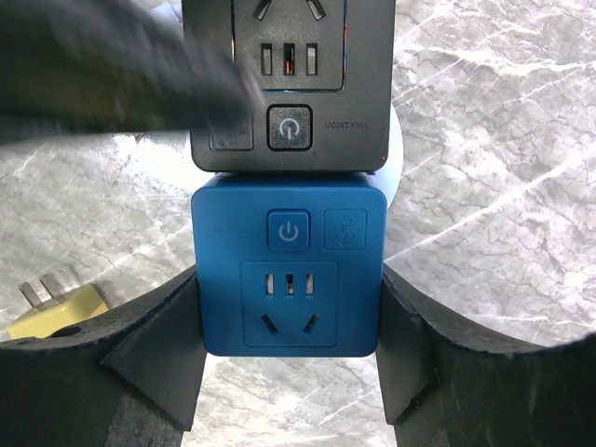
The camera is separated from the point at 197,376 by 123 millimeters.
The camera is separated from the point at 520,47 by 185 millimeters.
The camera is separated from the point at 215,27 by 99 millimeters.
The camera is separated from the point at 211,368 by 228 millimeters.
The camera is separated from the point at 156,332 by 91 millimeters.
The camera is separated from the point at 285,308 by 118 millimeters.
